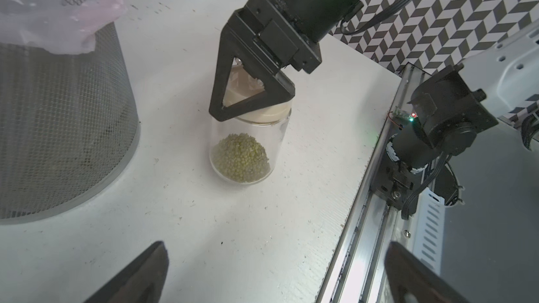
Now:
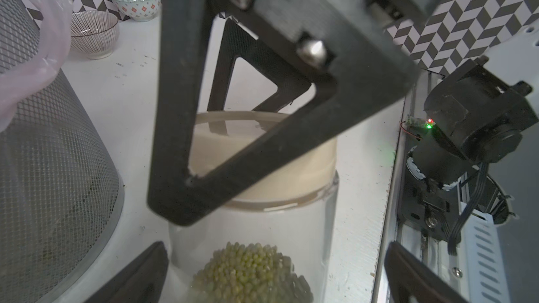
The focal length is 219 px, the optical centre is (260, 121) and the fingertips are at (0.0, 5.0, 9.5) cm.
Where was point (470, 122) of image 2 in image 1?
[437, 117]
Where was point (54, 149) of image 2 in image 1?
[103, 74]
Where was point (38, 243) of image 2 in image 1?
[82, 150]
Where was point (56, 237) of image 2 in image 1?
[95, 149]
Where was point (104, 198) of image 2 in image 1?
[129, 128]
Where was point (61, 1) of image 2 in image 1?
out of view
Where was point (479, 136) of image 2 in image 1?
[443, 129]
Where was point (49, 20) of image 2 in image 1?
out of view
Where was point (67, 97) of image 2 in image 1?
[111, 32]
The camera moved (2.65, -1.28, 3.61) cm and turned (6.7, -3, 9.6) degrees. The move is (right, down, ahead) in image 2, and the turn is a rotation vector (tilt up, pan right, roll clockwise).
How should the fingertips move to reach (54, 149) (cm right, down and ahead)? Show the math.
Same point in image 1: (103, 74)
Lens distortion: small
Without the rotation = (103, 74) rotated by (-6.7, 3, -9.6) degrees = (118, 126)
Disparity in x = 118 - 54 = 64 px
Pixels from centre = 118 - 260 = -142 px
Depth = (focal length × move right - pixels from centre × move ahead) / disparity = (219 × 2.65 - (-142) × 3.61) / 64 = (580.35 - (-512.62)) / 64 = 1092.97 / 64 = 17.1 cm
Right of the camera ≈ -16.2 cm
Down from the camera ≈ 2.0 cm
From the fingertips = (right, down, depth) - fingertips = (-16.2, 2.0, 17.1) - (0.0, 5.0, 9.5) = (-16.2, -3.0, 7.6) cm
Is that point where the fingertips would close? no
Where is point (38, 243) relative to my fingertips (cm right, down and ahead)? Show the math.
Same point in image 1: (82, 150)
Lens distortion: small
Without the rotation = (82, 150) rotated by (-6.7, 3, -9.6) degrees = (105, 203)
Disparity in x = 105 - 38 = 67 px
Pixels from centre = 105 - 260 = -155 px
Depth = (focal length × move right - pixels from centre × move ahead) / disparity = (219 × 2.65 - (-155) × 3.61) / 67 = (580.35 - (-559.55)) / 67 = 1139.9 / 67 = 17.0 cm
Right of the camera ≈ -17.4 cm
Down from the camera ≈ 8.9 cm
From the fingertips = (right, down, depth) - fingertips = (-17.4, 8.9, 17.0) - (0.0, 5.0, 9.5) = (-17.4, 3.9, 7.5) cm
Is that point where the fingertips would close? no
